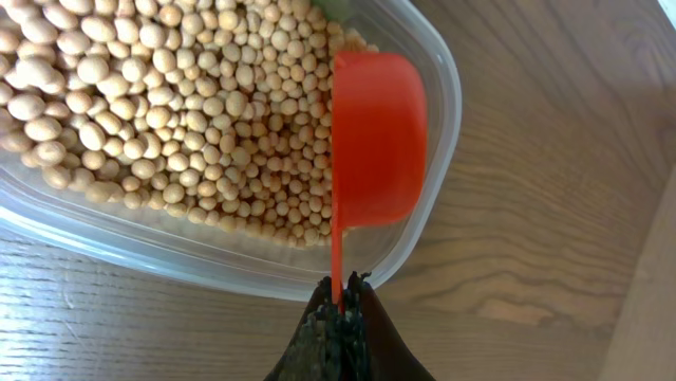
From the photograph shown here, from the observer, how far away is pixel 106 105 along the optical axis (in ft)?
0.347

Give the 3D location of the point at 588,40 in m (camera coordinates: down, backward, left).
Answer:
(-0.136, -0.312, -0.234)

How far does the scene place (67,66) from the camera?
95 millimetres

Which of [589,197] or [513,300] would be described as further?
[589,197]

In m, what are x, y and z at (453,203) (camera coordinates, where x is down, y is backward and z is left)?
(0.011, -0.264, -0.092)

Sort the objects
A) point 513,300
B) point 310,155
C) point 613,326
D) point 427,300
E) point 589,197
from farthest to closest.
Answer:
point 613,326 > point 589,197 > point 513,300 > point 427,300 > point 310,155

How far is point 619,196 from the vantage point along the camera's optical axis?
0.389m

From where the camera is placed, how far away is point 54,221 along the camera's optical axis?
9.2cm

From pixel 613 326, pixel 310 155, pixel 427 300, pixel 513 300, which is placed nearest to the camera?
pixel 310 155

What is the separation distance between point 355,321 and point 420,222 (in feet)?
0.267

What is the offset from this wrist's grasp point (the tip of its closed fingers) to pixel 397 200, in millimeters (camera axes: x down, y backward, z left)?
(-31, -7, -19)

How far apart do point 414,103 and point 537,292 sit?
326 mm

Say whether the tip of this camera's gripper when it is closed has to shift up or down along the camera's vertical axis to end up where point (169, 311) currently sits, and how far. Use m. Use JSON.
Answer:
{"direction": "down", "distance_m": 0.029}

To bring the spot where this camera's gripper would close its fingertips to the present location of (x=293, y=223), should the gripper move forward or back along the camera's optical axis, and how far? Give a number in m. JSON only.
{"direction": "forward", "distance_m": 0.058}

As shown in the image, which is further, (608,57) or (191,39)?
(608,57)

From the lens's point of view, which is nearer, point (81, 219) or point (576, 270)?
point (81, 219)

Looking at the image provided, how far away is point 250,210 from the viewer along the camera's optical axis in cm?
14.4

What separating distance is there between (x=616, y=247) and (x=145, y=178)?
0.501 m

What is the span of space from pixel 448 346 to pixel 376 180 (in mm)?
248

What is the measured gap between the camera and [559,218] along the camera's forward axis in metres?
0.337

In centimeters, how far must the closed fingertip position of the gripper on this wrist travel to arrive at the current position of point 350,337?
2.6

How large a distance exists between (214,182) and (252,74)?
0.043 m

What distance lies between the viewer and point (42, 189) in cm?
9.4

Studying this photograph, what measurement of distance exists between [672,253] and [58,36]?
2.290 feet

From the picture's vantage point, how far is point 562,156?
0.322 metres

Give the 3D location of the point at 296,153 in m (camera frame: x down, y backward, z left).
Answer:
(-0.015, -0.144, 0.016)

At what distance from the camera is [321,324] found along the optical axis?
76 mm
